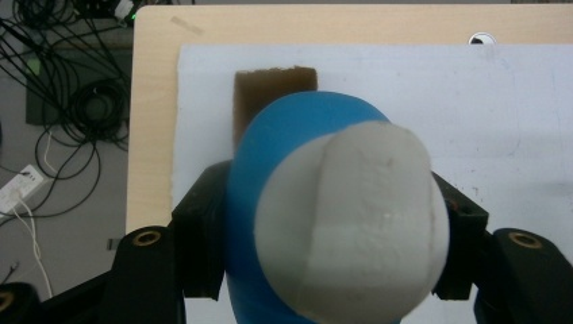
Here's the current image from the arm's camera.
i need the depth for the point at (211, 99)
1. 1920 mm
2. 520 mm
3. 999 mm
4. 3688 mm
2

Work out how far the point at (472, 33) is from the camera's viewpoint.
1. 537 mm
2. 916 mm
1

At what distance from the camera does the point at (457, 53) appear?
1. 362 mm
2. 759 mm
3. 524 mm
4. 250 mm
3

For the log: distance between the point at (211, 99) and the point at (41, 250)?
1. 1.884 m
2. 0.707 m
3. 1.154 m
3

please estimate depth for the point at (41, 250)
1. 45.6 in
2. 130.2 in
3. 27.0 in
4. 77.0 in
1

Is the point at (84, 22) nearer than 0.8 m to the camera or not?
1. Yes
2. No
2

